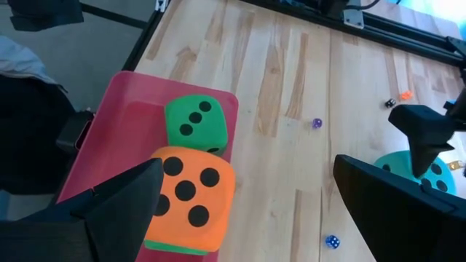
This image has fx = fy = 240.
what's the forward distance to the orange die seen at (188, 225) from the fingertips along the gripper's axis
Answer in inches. Approximately 2.1 in.
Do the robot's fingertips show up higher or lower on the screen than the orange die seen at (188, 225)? In the picture, the robot's fingertips appear higher than the orange die seen at (188, 225).
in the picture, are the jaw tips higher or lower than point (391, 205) The jaw tips are higher in the picture.
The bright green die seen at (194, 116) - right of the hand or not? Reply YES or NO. NO.
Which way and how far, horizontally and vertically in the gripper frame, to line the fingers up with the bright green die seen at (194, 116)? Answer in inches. Move the gripper 2.3 in left and 1.5 in down.
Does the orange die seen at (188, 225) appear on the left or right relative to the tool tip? Left, no doubt.
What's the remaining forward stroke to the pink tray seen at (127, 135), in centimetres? Something like 24.8 cm.
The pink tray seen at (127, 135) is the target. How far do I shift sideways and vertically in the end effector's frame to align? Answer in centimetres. The in-plane displacement from the gripper axis to the pink tray seen at (127, 135) amounts to 17.4 cm left and 8.2 cm down.
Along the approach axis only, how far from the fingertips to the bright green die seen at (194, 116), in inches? I'd say 8.0 in.
